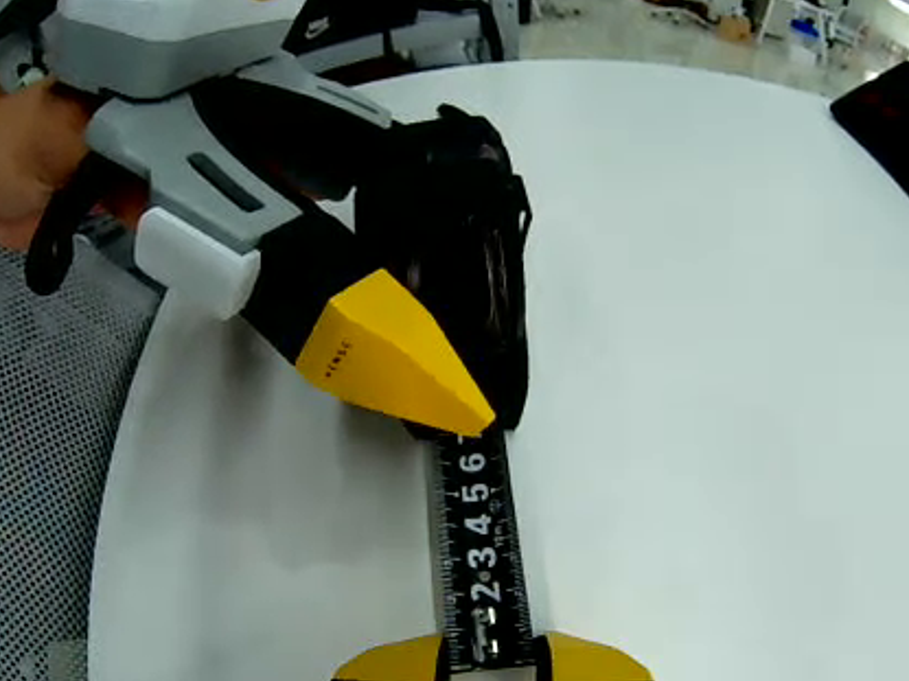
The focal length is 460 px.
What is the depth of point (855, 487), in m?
0.14
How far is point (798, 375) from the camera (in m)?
0.17
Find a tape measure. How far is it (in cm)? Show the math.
Pixel: (485, 625)
Edge pixels: (436, 555), (518, 545)
Apparent span = sqrt((518 - 436)**2 + (555 - 545)**2) = 83 px
Real span ~ 2.1 cm
Depth = focal length * real span / apparent span = 460 * 2.1 / 83 = 11.6 cm
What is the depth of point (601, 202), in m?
0.22
